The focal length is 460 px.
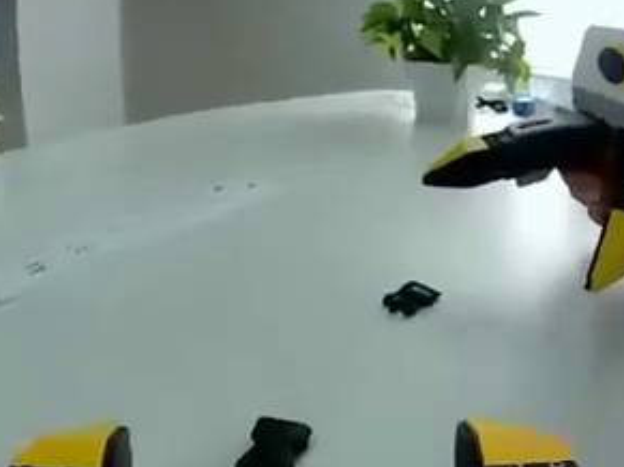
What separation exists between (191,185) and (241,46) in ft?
8.38

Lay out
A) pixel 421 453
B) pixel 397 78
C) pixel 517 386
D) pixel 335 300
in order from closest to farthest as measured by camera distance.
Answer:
pixel 421 453 → pixel 517 386 → pixel 335 300 → pixel 397 78

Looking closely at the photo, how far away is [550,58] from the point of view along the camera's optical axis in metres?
1.91

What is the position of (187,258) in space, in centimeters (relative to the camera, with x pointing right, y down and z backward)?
(-7.9, 1.6, -28.2)

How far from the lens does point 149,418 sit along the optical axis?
0.15m

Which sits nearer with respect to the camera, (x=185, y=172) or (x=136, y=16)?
(x=185, y=172)

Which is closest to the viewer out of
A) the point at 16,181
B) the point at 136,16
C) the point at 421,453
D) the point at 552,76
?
the point at 421,453

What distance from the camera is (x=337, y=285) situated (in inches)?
9.93

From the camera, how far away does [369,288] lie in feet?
0.82

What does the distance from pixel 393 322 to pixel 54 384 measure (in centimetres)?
15.9

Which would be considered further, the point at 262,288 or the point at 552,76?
the point at 552,76

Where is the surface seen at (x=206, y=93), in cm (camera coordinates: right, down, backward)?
(-70.8, -95.3, -293.1)

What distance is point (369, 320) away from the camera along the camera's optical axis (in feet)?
0.72

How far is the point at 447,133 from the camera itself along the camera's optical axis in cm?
74.7

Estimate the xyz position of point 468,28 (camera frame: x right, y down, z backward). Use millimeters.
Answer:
(310, -393, -784)

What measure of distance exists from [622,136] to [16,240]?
17.33 inches

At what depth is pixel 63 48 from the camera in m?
1.99

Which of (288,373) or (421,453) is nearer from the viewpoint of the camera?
(421,453)

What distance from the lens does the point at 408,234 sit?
1.066ft

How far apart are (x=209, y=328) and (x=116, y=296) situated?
0.209 ft

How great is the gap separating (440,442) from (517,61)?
2.880ft

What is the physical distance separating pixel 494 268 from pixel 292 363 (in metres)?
0.15

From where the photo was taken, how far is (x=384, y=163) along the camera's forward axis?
52.2 centimetres
